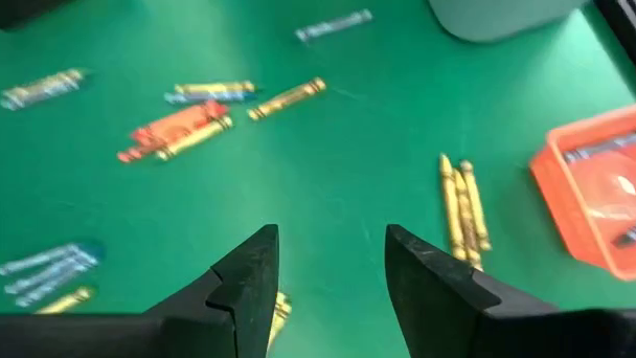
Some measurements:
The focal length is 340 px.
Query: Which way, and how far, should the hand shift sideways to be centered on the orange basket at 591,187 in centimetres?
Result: right 23.9 cm
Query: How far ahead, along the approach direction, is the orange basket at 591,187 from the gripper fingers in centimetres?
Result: approximately 18.0 cm
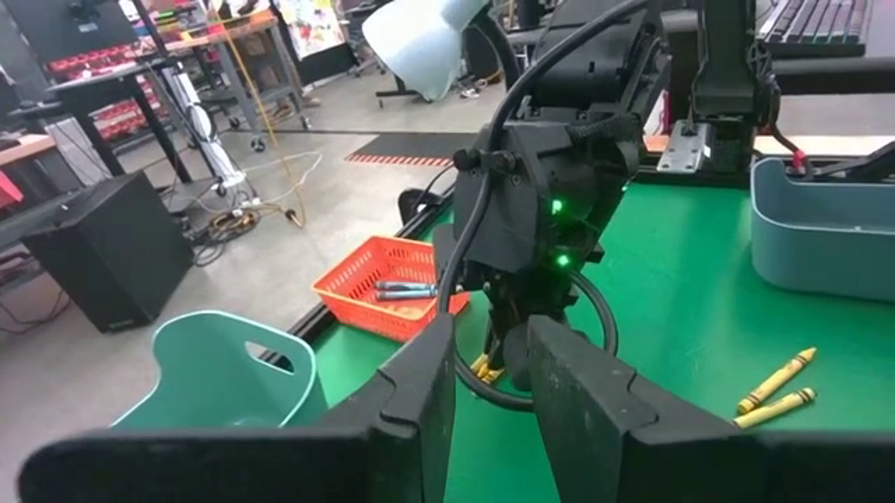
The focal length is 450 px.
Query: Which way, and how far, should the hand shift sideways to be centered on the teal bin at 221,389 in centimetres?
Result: left 21.3 cm
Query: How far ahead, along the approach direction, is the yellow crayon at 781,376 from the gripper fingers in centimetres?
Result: approximately 19.7 cm
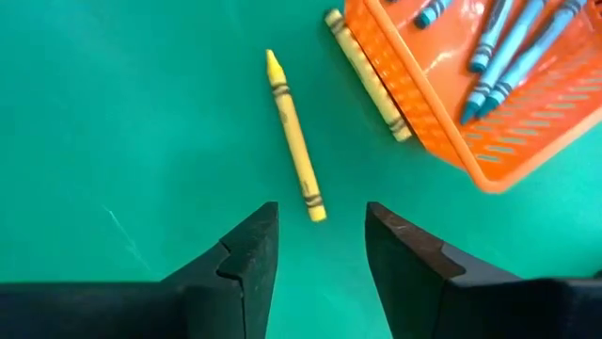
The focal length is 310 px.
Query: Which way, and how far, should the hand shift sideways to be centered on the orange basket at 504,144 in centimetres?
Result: right 8.3 cm
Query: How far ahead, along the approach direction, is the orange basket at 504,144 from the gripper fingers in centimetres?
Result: approximately 3.7 cm
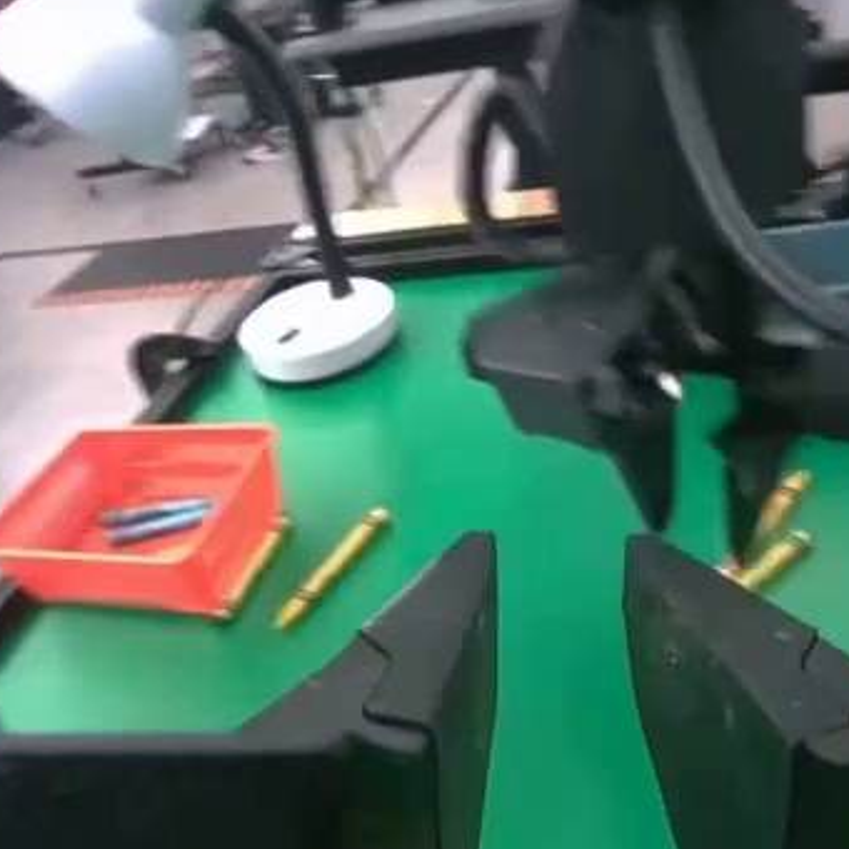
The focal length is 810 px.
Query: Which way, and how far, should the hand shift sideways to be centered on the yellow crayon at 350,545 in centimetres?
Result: left 9.0 cm
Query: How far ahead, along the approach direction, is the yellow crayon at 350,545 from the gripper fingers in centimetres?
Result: approximately 31.2 cm
